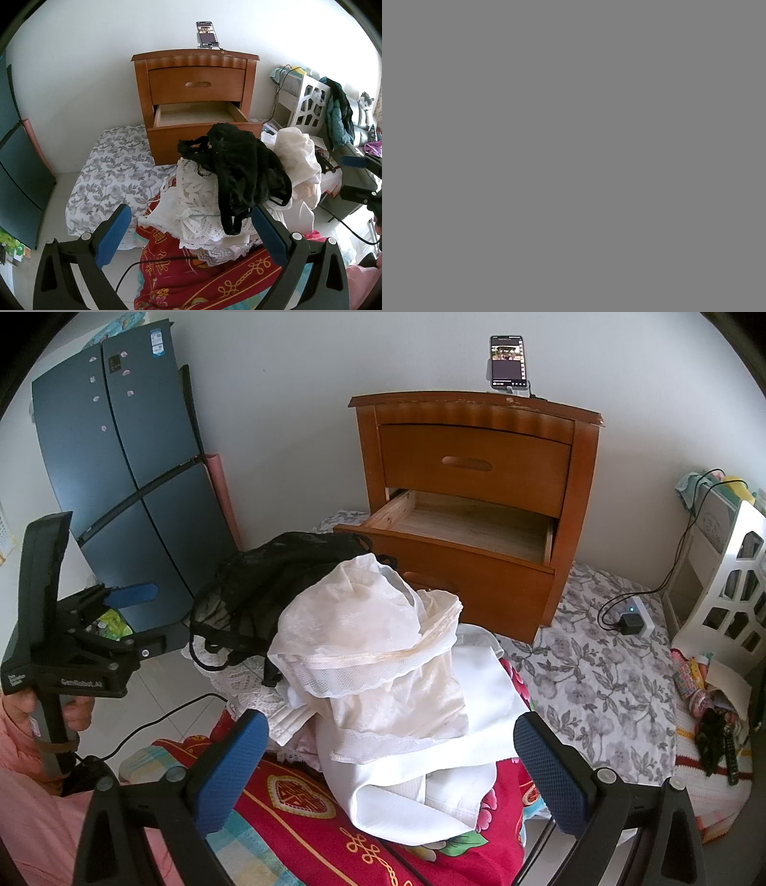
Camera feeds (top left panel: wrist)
**Question:** From the camera's point of view, is the red quilt at (215,281) or the wooden nightstand at (196,62) farther away? Answer in a sentence.
**Answer:** Between the wooden nightstand at (196,62) and the red quilt at (215,281), the object deeper in the scene is the wooden nightstand.

**Question:** From the camera's point of view, is the spot at pixel (124,218) or the spot at pixel (123,122) farther away? Answer in a sentence.
**Answer:** Between the spot at pixel (123,122) and the spot at pixel (124,218), the object deeper in the scene is the spot at pixel (123,122).

**Question:** From the camera's point of view, is the spot at pixel (207,270) or the spot at pixel (294,198) farther away? Answer in a sentence.
**Answer:** Between the spot at pixel (294,198) and the spot at pixel (207,270), the object deeper in the scene is the spot at pixel (207,270).

**Question:** From the camera's point of view, is the spot at pixel (100,203) or the spot at pixel (205,284) farther away? Answer in a sentence.
**Answer:** Between the spot at pixel (205,284) and the spot at pixel (100,203), the object deeper in the scene is the spot at pixel (100,203).

